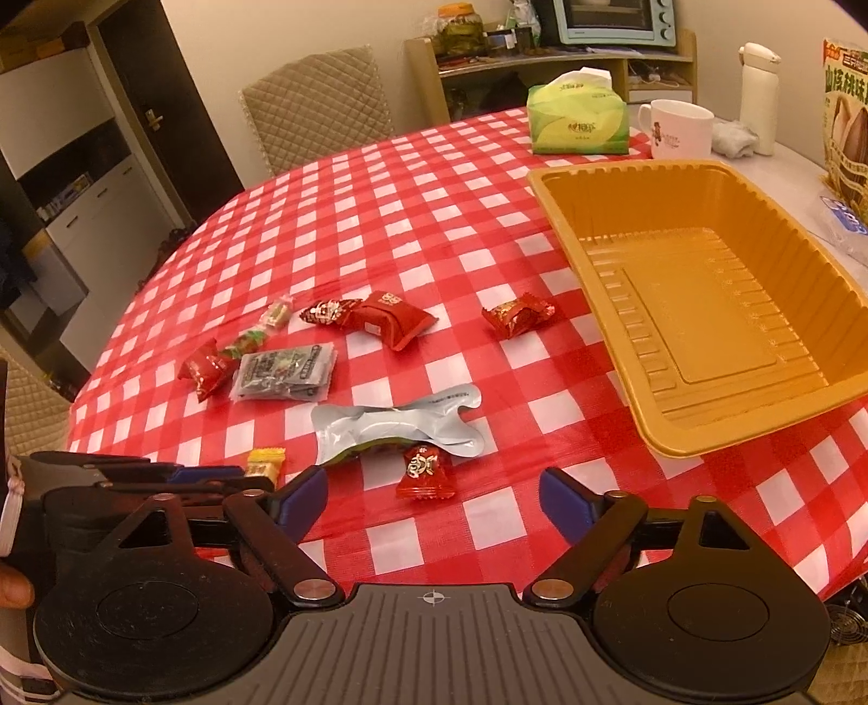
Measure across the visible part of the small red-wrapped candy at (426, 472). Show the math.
Actual size ~ 3.1 cm
Endpoints: (426, 444), (426, 500)
Apparent size = 500 - 444 = 56 px
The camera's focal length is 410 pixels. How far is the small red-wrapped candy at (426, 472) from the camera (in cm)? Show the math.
Distance = focal length * actual size / apparent size = 410 * 3.1 / 56 = 22.7 cm
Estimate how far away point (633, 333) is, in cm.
25.9
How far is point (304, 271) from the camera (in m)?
0.41
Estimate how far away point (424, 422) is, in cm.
23.2
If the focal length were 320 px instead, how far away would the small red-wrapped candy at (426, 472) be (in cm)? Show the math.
Distance = focal length * actual size / apparent size = 320 * 3.1 / 56 = 17.7 cm
